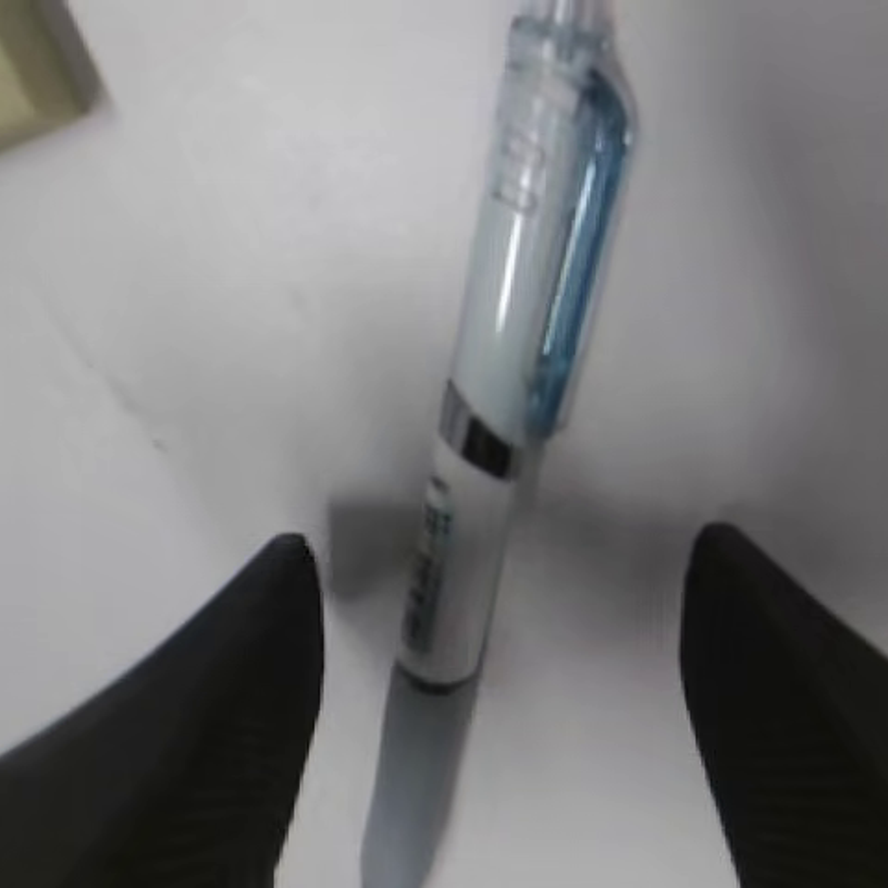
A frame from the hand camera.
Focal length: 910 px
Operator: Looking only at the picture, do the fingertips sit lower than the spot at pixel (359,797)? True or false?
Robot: False.
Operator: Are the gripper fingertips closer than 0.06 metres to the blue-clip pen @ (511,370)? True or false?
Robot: True.
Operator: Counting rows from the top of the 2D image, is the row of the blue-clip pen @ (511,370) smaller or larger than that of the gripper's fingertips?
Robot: Smaller.
